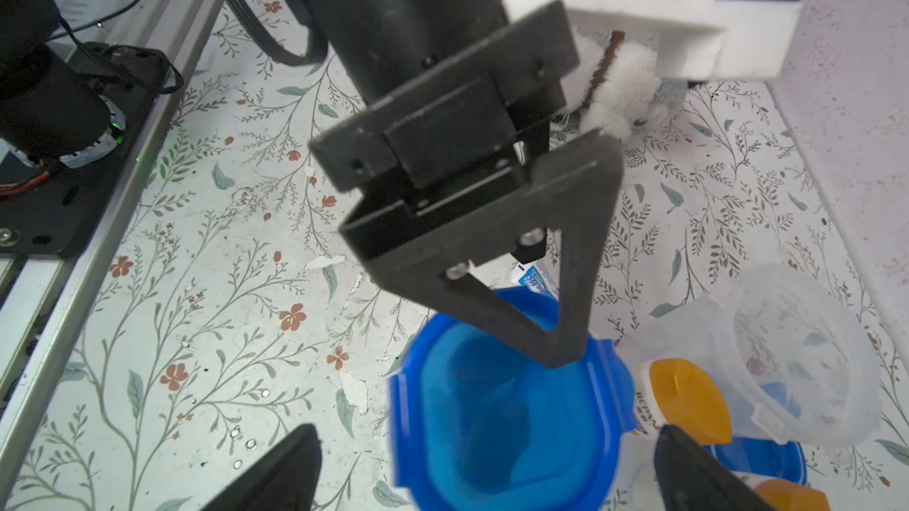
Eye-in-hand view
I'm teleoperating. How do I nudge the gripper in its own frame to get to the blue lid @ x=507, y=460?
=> Right 6 mm, down 34 mm, forward 19 mm.
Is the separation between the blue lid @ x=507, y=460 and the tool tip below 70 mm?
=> Yes.
